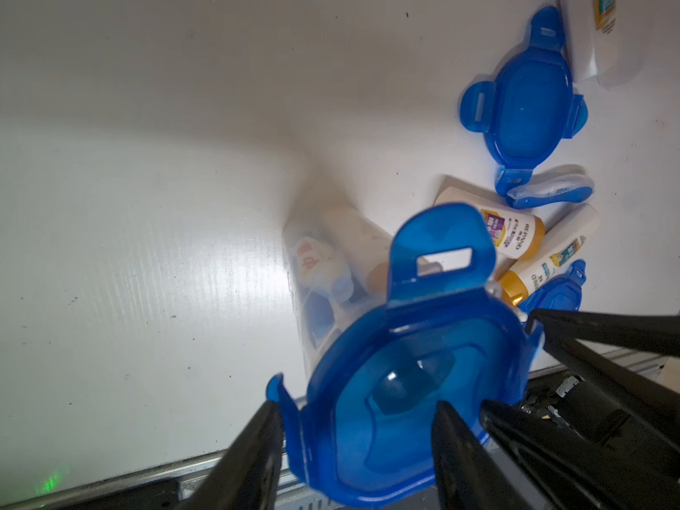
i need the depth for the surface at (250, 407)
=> 25cm or so.
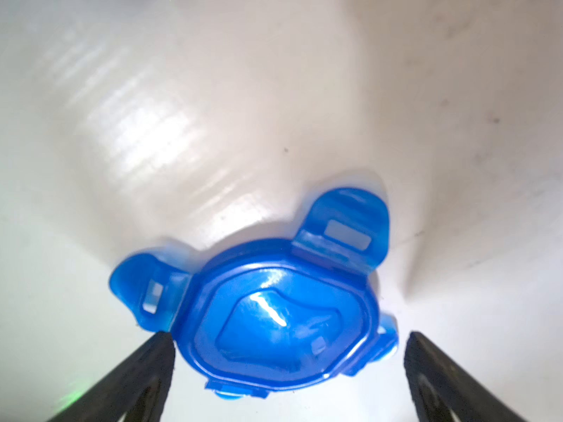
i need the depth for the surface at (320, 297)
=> 9cm or so.
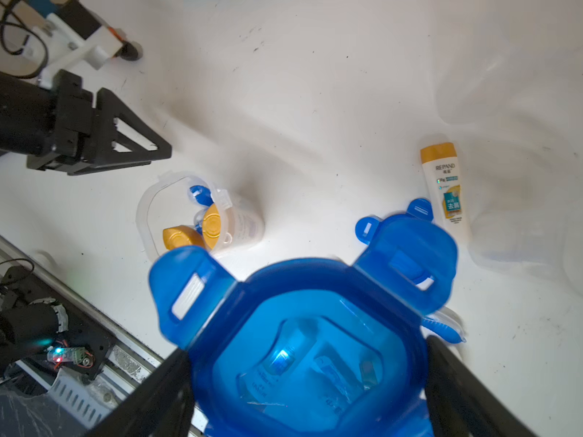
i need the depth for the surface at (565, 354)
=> 28cm or so.
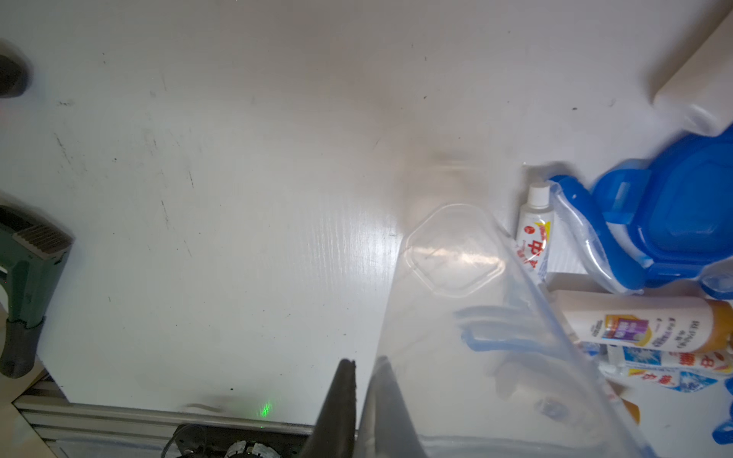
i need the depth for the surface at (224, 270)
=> 22cm or so.
